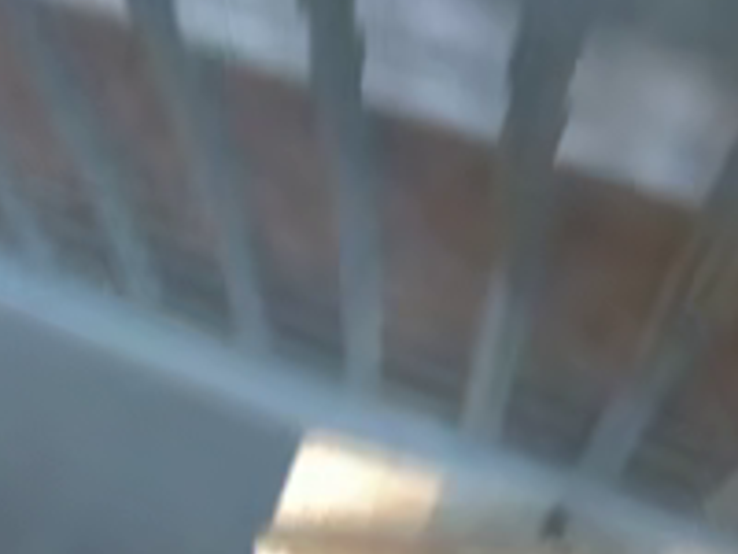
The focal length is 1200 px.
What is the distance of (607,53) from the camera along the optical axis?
184mm

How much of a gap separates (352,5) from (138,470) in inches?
8.56

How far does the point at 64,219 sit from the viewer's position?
13.38 inches

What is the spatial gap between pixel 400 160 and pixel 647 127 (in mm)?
56

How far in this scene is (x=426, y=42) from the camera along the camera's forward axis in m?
0.197

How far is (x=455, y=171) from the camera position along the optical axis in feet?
0.755

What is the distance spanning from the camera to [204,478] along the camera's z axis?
0.373 meters

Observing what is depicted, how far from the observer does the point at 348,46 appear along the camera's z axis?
20.6cm

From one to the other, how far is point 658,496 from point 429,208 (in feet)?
0.466

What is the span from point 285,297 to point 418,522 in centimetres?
9.1

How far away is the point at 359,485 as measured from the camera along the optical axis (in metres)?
0.370

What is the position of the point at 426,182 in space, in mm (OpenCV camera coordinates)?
(12, -19, 239)

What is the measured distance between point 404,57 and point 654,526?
207 mm

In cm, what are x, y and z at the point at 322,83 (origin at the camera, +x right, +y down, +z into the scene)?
(-0.8, -3.6, 22.1)

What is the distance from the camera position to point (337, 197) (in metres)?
0.258

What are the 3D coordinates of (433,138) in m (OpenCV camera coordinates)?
(0.012, -0.026, 0.224)

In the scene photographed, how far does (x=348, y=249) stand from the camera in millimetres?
277
